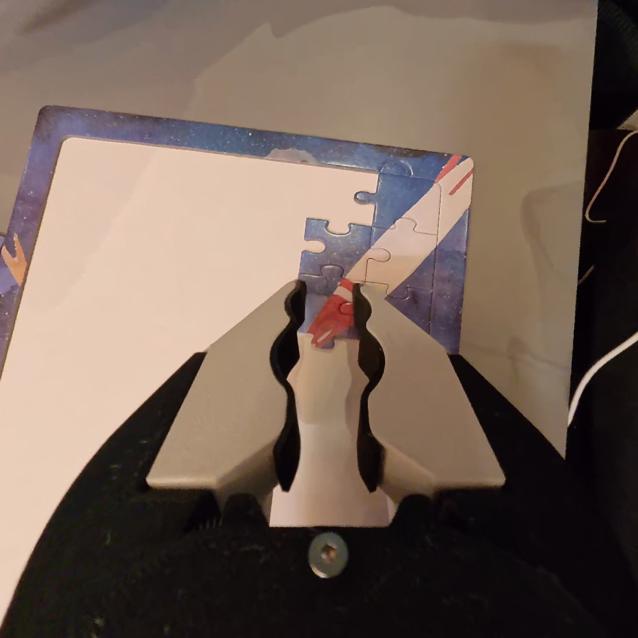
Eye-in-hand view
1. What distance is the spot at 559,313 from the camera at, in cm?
I'd say 15.1cm.
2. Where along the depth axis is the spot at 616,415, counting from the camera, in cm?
Roughly 14.1cm from the viewpoint.
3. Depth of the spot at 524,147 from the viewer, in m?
0.164m from the camera.
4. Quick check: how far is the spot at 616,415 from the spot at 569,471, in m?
My estimate is 0.113m.
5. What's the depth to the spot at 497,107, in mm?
168mm, roughly.
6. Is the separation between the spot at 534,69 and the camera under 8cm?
nope
